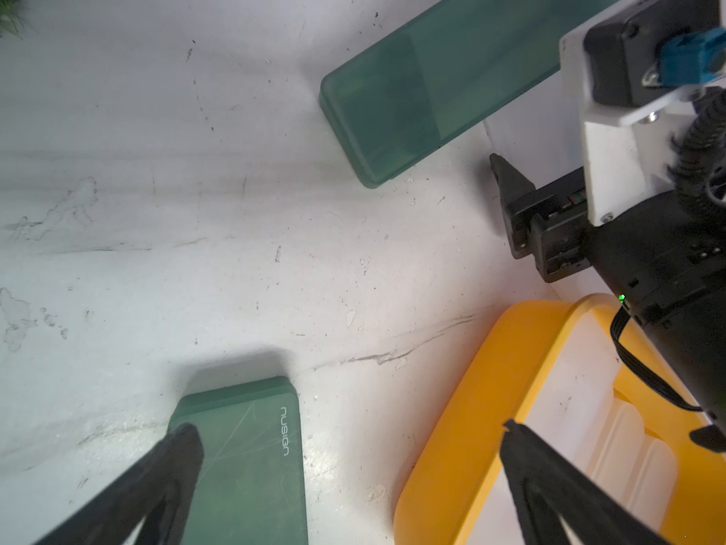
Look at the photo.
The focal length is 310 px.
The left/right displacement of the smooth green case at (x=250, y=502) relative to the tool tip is 6.0 centimetres left.
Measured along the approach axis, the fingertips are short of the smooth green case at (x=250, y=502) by 3.5 centimetres.
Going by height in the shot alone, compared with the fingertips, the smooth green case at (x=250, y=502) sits lower.
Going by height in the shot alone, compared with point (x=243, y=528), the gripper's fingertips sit higher.
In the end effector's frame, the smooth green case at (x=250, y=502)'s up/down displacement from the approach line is 9.9 centimetres down.
